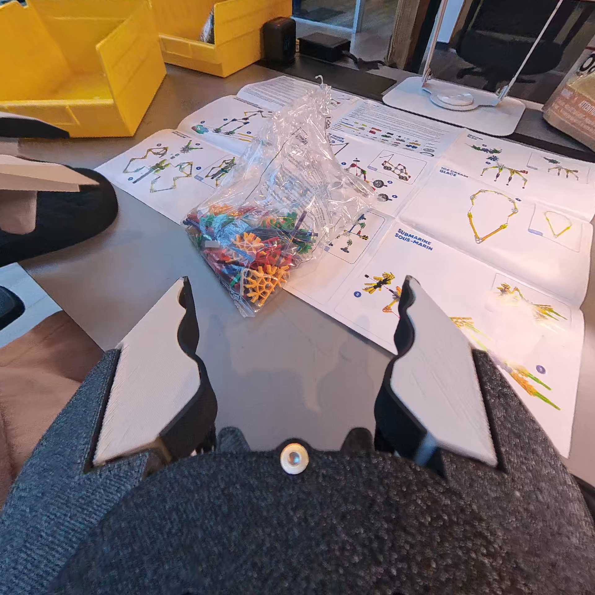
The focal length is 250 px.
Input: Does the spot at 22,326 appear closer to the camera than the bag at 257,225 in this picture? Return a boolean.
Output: False
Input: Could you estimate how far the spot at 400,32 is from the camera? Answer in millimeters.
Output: 1933 millimeters
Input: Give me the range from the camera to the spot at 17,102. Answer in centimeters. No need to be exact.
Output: 33 centimeters
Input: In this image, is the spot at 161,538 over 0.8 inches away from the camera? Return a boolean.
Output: True
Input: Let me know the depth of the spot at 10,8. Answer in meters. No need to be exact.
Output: 0.40 meters
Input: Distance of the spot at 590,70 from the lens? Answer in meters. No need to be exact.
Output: 0.37 meters
